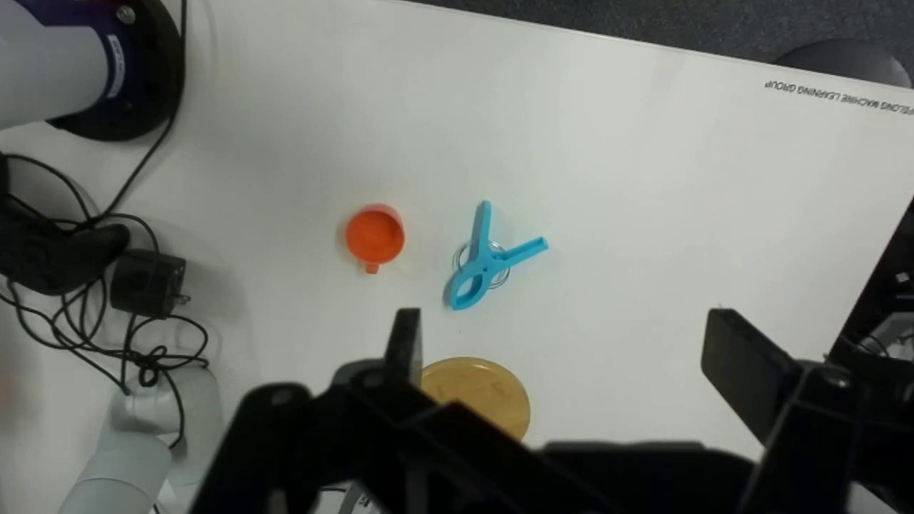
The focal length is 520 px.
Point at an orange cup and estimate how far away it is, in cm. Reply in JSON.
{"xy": [375, 238], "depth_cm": 51.3}
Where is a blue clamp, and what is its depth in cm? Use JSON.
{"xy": [487, 263], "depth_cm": 54.3}
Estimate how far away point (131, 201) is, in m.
0.53
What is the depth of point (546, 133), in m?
0.51
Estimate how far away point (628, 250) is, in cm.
55.8
